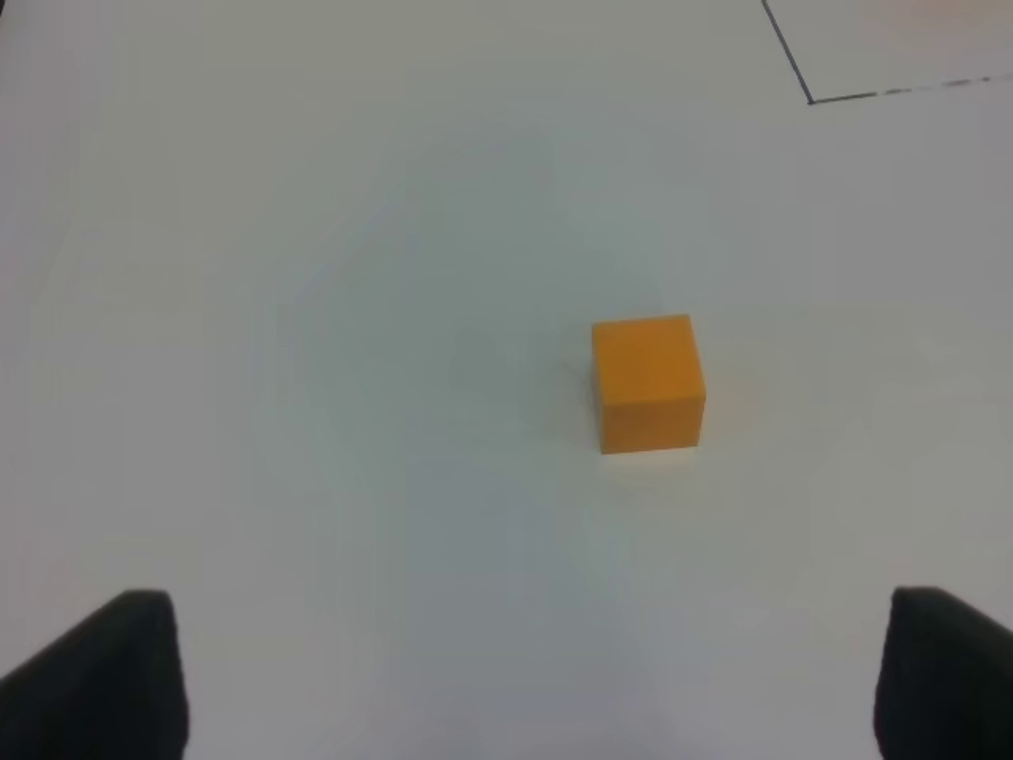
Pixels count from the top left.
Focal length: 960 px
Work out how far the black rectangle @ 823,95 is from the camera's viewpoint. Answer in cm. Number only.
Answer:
49.9
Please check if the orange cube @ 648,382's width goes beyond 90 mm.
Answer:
Nope
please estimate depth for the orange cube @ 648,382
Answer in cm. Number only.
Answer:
36.2
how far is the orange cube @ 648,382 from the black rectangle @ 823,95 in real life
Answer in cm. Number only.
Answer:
22.9
